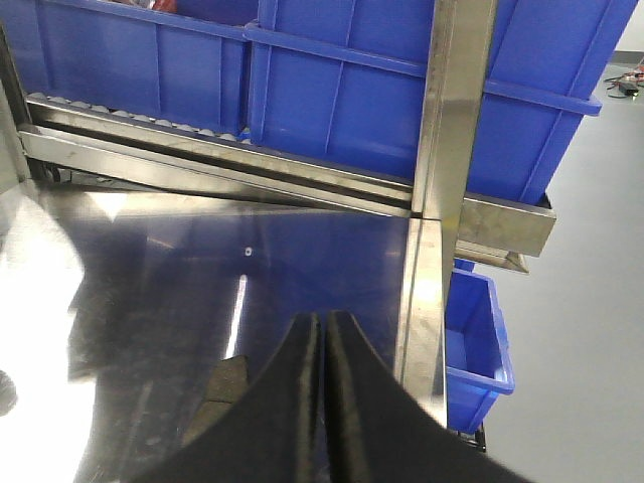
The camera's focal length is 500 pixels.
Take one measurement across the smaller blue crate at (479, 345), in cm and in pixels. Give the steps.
Physical size ~ 37.0 cm
Edges: (478, 275), (481, 422)
Apparent size = sqrt((481 - 478)**2 + (422 - 275)**2) = 147 px
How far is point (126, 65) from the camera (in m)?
0.773
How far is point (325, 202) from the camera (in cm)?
69.3
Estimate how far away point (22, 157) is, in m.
0.725
